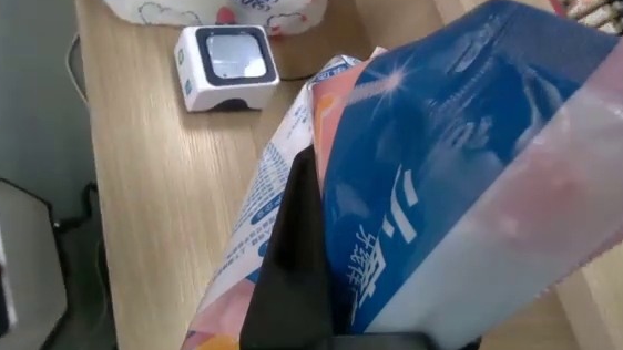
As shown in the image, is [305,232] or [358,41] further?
[358,41]

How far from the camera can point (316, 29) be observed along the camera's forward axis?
63.7 cm

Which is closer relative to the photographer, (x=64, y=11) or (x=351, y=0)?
(x=351, y=0)

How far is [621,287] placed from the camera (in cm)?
30.2

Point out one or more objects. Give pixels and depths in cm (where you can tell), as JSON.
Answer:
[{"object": "pouch", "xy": [469, 173]}, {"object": "scanner", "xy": [225, 64], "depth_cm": 44.2}]

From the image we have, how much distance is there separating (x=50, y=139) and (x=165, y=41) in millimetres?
755

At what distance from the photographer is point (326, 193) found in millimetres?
80

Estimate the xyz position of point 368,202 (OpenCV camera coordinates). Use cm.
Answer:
(1.1, 0.5, 6.9)

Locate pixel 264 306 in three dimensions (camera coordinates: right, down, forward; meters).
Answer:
(-0.009, 0.026, 0.070)

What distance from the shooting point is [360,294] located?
70 mm

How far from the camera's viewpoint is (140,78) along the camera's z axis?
0.444m

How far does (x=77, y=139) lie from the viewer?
40.42 inches

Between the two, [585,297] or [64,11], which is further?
[64,11]

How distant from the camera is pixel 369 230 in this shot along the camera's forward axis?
6.8 cm

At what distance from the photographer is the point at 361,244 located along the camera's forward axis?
0.070m

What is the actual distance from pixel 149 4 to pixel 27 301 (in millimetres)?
680

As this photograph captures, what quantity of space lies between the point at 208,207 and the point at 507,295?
406mm

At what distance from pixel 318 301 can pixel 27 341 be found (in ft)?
3.011
